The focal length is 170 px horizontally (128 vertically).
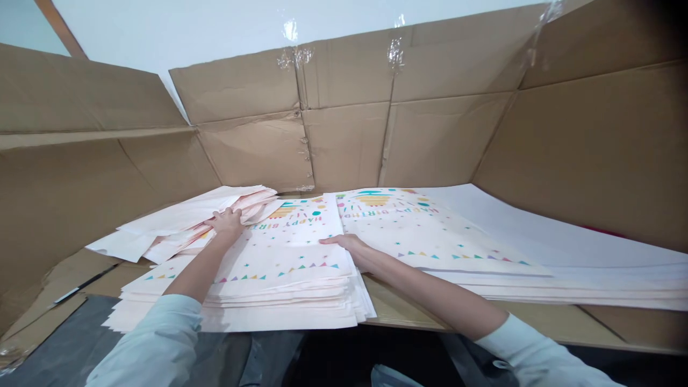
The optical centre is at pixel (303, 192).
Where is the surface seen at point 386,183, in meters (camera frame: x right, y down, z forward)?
(0.361, -0.052, 0.730)

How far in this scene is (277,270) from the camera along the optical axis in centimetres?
30.5

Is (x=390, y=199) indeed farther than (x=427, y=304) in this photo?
Yes

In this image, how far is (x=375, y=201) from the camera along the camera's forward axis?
2.091 feet

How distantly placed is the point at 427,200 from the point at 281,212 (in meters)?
0.510

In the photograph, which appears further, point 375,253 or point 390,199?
point 390,199

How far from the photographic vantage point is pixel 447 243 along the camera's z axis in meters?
0.355

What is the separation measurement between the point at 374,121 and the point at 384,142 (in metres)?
0.107

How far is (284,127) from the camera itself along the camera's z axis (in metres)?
0.629

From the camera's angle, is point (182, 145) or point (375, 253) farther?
point (182, 145)

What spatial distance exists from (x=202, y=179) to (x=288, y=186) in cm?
39.0

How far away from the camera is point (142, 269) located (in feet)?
1.332

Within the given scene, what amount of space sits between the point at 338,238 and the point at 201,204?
1.554 feet

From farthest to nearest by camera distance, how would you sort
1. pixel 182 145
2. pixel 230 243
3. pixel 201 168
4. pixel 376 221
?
1. pixel 201 168
2. pixel 182 145
3. pixel 376 221
4. pixel 230 243

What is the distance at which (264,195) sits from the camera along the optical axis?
2.240ft

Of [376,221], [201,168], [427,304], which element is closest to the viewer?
[427,304]

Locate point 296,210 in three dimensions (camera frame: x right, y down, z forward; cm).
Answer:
(-2.4, 8.7, 60.9)

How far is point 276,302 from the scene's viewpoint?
25.2 cm

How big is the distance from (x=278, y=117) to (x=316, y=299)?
0.684 meters

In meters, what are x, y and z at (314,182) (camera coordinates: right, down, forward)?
(0.054, -0.056, 0.770)

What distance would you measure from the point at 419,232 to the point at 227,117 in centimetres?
79.0

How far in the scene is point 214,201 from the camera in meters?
0.578

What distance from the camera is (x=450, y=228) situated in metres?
0.411
